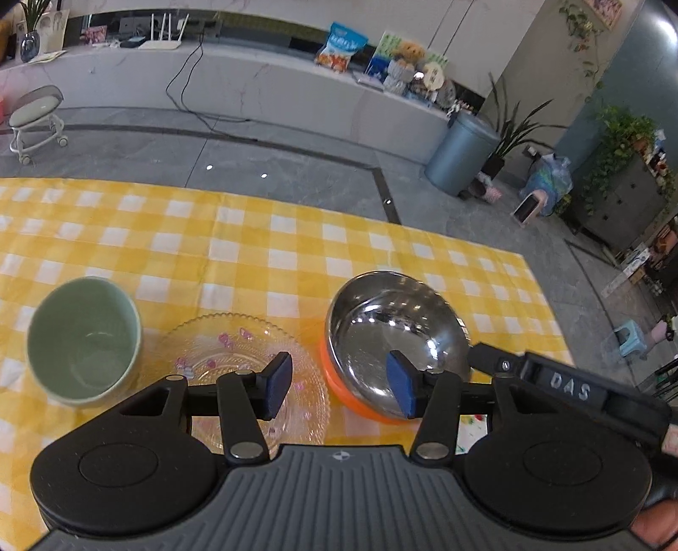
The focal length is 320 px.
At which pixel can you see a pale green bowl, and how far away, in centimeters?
[84, 339], 18.4 centimeters

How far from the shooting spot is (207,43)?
1.075 m

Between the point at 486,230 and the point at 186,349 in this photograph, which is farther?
the point at 486,230

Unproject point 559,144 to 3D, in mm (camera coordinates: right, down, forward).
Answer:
(1609, -1012, 1737)

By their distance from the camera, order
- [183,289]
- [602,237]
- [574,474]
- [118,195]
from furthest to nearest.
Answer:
[602,237] > [118,195] > [183,289] > [574,474]

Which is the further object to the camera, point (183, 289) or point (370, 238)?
point (370, 238)

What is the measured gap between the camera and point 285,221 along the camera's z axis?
14.41 inches

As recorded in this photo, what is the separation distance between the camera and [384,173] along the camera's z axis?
1.385 meters

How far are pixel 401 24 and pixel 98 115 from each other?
60.26 inches

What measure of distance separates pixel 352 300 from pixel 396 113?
1.408 metres

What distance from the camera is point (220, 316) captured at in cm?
26.0

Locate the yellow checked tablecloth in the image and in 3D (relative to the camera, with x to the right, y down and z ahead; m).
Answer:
[254, 254], at (-0.088, -0.030, 0.319)

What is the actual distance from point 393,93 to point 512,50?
831 millimetres

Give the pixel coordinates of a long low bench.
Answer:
[254,80]

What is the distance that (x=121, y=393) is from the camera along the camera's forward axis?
0.534ft

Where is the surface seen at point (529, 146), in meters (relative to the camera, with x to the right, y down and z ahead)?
(1.336, -0.966, 1.796)

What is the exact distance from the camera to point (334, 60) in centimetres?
125.6

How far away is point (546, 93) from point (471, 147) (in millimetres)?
926

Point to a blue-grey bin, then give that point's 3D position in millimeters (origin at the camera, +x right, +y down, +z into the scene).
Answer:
(462, 152), at (582, -623, 1340)

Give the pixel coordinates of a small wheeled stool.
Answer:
[35,118]

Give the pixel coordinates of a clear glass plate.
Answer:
[229, 360]

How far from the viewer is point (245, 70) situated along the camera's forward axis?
1.100 m

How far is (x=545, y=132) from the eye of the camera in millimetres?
1670
